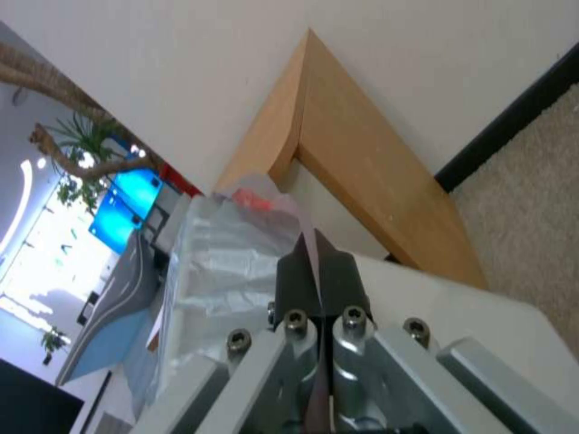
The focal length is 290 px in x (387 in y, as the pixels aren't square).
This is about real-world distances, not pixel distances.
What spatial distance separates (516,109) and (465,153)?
113 millimetres

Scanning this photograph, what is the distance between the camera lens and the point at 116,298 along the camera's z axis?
5.16 metres

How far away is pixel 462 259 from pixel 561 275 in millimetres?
134

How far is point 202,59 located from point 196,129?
12.9 centimetres

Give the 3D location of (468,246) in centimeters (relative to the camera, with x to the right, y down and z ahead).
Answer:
(34.7, 4.3, 56.7)

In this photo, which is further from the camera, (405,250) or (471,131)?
(471,131)

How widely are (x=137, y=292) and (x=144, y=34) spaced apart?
5504 mm

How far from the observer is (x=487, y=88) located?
0.62 m

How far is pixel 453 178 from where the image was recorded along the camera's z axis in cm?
68.8

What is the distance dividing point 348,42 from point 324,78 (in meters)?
0.18

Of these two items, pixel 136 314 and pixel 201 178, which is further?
pixel 136 314

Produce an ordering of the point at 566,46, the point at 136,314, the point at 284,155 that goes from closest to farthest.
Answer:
the point at 284,155 < the point at 566,46 < the point at 136,314

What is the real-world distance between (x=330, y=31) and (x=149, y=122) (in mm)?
453

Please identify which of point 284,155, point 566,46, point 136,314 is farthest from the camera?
point 136,314

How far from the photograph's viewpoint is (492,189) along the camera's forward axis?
614 mm

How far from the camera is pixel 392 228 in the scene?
0.35 meters

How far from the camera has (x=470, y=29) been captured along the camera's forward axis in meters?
0.57

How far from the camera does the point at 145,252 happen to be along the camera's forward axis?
18.798 ft

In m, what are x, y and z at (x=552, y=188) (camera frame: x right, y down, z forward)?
(0.467, -0.038, 0.517)

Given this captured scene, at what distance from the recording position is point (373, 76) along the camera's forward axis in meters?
0.62

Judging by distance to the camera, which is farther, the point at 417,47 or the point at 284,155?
the point at 417,47

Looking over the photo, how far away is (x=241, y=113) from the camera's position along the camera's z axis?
682 mm

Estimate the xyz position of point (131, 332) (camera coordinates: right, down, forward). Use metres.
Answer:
(-2.879, 1.576, 5.313)
